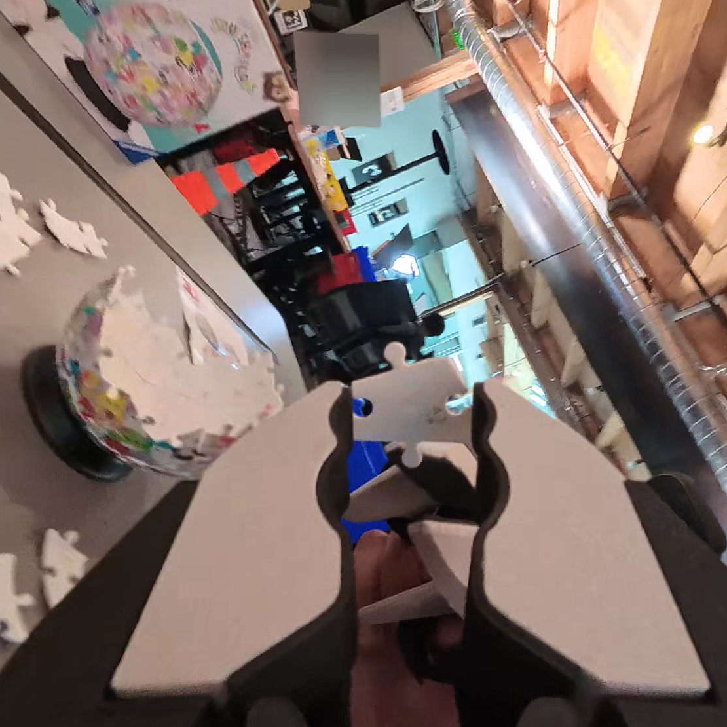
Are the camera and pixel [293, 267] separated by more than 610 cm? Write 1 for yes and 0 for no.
0
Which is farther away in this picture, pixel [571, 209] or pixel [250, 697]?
pixel [571, 209]
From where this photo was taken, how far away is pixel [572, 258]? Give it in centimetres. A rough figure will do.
496 cm
